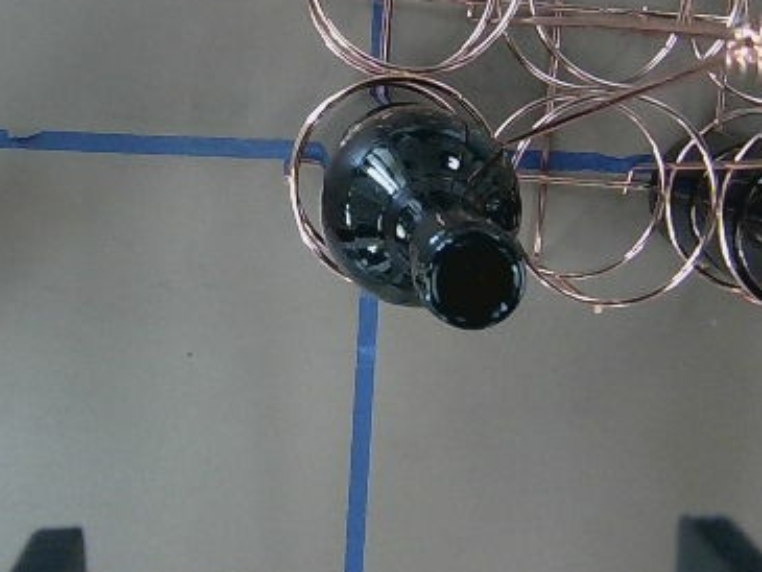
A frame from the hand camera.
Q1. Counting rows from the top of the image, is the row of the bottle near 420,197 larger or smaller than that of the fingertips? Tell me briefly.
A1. The row number is smaller for the bottle near 420,197.

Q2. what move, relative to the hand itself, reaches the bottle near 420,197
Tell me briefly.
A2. Estimate: 26 mm right, 36 mm up and 165 mm forward.

